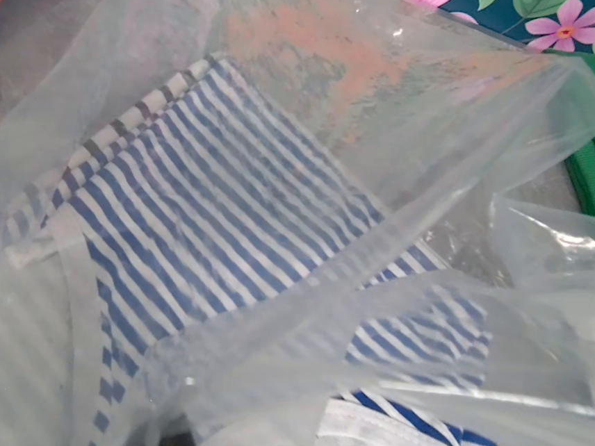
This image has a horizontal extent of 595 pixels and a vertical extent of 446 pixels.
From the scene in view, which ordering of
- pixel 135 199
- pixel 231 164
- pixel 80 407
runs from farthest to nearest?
pixel 231 164, pixel 135 199, pixel 80 407

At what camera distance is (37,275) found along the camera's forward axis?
0.19 meters

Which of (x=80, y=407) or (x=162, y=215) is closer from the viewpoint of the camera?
(x=80, y=407)

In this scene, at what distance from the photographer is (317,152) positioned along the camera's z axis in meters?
0.28

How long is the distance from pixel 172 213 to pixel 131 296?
45 millimetres

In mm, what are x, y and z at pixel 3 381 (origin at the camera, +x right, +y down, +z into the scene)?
(-116, 60, 170)

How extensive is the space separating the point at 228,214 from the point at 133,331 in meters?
0.07

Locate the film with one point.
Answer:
(208, 210)

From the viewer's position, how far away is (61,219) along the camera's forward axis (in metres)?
0.20

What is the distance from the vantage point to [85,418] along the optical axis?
0.584 feet

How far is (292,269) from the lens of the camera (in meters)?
0.24

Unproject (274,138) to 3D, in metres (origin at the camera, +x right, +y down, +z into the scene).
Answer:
(-0.015, -0.047, 0.275)

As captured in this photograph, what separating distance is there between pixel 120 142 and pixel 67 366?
0.10m

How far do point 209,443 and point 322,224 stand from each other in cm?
12.1

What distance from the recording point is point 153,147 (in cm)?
23.4

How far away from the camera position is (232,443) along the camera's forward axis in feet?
0.62

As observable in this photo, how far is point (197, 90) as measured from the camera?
0.26 meters
